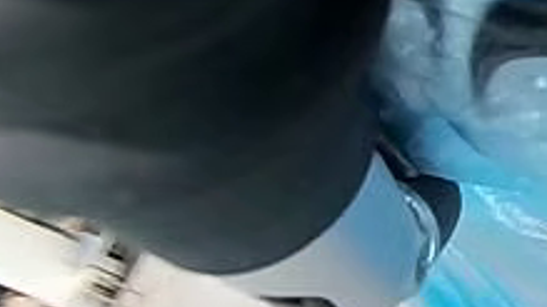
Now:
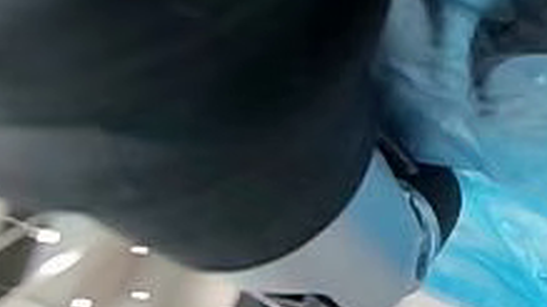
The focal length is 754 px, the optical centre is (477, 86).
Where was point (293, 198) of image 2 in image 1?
on the gripper
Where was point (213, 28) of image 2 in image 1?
on the gripper
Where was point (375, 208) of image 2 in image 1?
on the gripper
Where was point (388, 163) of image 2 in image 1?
on the gripper
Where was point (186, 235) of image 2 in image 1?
on the gripper
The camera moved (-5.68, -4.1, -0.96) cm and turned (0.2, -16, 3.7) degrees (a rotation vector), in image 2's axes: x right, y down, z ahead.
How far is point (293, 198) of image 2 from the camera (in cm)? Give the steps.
Same point in image 1: it moves with the camera, so can't triangulate
Depth ≈ 7.1 cm
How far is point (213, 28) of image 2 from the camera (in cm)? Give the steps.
Same point in image 1: it moves with the camera, so can't triangulate
Depth ≈ 5.0 cm
